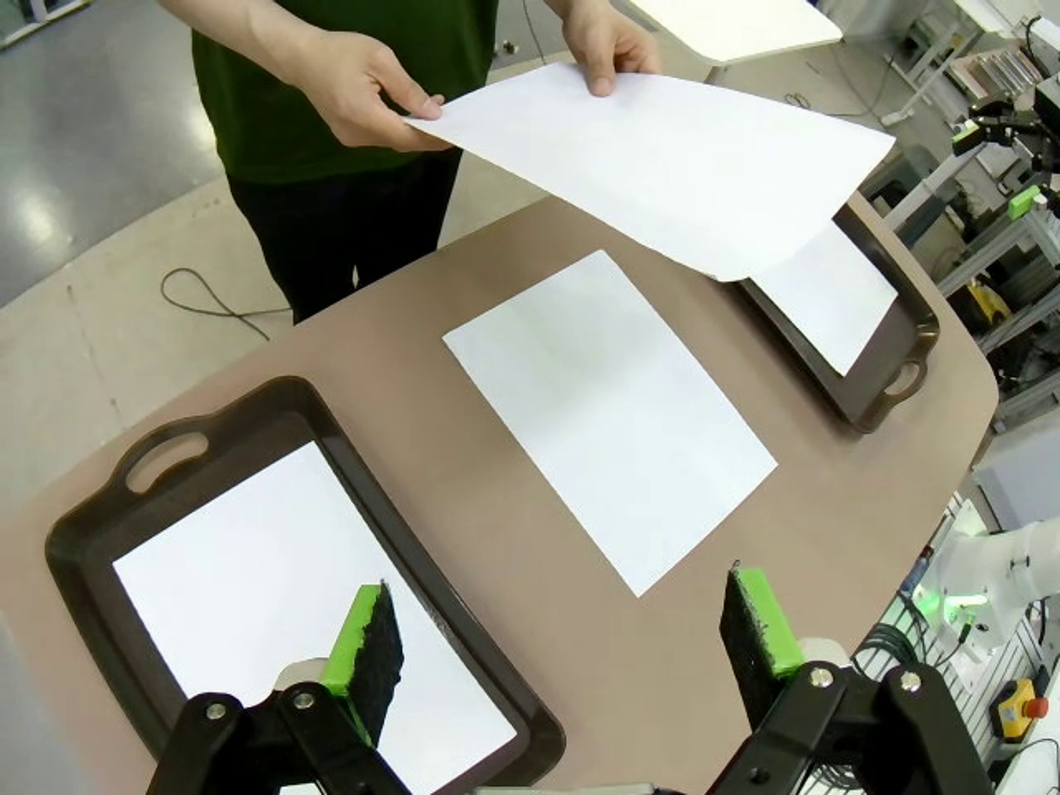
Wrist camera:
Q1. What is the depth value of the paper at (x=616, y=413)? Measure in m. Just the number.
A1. 0.564

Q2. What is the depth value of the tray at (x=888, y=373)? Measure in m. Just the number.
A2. 0.664

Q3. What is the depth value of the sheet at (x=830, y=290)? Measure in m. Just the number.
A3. 0.684

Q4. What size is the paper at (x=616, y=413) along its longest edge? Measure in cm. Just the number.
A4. 29.5

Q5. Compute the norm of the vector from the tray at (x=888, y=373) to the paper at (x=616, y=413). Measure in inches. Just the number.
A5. 15.3

